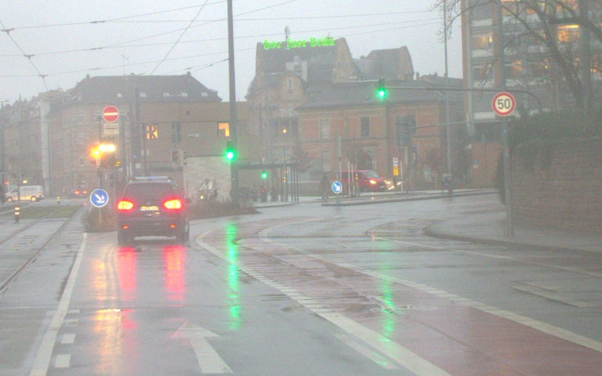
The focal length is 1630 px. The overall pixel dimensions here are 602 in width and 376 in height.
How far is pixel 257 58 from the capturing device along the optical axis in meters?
59.4

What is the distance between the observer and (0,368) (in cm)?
1343

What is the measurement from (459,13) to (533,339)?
8325 millimetres

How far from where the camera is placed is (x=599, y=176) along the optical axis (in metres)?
42.0

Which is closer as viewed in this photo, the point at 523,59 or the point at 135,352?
the point at 523,59

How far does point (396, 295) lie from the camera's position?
41.4 meters

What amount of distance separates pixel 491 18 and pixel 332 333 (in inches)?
1031

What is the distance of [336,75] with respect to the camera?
41336 millimetres

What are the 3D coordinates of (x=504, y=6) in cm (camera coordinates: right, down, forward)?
(506, -449, 4093)

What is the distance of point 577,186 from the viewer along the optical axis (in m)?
44.4

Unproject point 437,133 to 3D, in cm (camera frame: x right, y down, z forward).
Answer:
(345, -136, 4126)

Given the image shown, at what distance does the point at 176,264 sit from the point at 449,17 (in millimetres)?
17452

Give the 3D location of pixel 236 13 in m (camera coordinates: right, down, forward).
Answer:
(-2.33, -6.32, 59.34)

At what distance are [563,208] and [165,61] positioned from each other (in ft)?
61.7

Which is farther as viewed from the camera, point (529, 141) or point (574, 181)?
point (529, 141)

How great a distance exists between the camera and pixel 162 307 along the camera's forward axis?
55.0 metres

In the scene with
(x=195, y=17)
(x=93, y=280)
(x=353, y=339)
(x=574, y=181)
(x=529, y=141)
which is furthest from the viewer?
(x=195, y=17)

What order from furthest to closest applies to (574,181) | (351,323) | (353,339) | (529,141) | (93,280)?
1. (93,280)
2. (529,141)
3. (574,181)
4. (351,323)
5. (353,339)

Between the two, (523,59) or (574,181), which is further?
(574,181)

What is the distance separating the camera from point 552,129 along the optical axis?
50.0 m

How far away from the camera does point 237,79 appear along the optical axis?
195 feet

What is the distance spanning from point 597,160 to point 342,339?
2797cm

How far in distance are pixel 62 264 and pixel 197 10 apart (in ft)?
35.9
